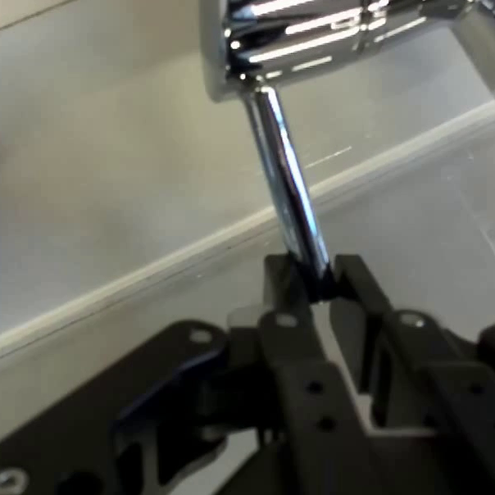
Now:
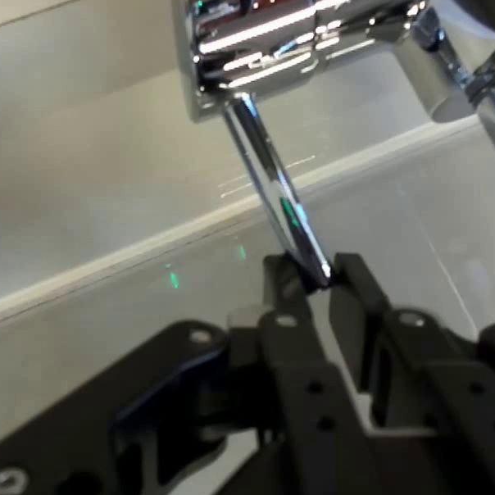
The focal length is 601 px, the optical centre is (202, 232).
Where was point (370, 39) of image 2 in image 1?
[422, 17]
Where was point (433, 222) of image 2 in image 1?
[493, 212]
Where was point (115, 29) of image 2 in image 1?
[136, 20]
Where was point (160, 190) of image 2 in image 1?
[195, 193]
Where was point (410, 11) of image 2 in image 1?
out of view
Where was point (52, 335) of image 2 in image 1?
[89, 355]
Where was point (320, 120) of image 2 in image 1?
[364, 107]
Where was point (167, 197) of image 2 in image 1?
[203, 199]
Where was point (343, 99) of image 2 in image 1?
[389, 83]
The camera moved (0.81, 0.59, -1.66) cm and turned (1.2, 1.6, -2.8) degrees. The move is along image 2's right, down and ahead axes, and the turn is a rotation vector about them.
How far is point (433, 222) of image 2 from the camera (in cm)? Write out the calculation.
Same point in image 1: (493, 212)
Lens distortion: small
Corrected for the turn = (493, 212) rotated by (-1.2, -1.6, 2.8) degrees = (473, 238)
Shift in x = 473 - 433 = 40 px
Pixels from centre = 473 - 202 = 271 px
Depth = (focal length · move right - pixels from centre · move ahead) / shift = (601 · 0.81 - 271 · (-1.66)) / 40 = (486.81 - (-449.86)) / 40 = 936.67 / 40 = 23.4 cm
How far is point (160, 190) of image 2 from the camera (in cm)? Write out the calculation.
Same point in image 1: (195, 193)
Lens distortion: small
Corrected for the turn = (195, 193) rotated by (-1.2, -1.6, 2.8) degrees = (180, 205)
Shift in x = 180 - 160 = 20 px
Pixels from centre = 180 - 202 = -22 px
Depth = (focal length · move right - pixels from centre · move ahead) / shift = (601 · 0.81 - (-22) · (-1.66)) / 20 = (486.81 - 36.52) / 20 = 450.29 / 20 = 22.5 cm
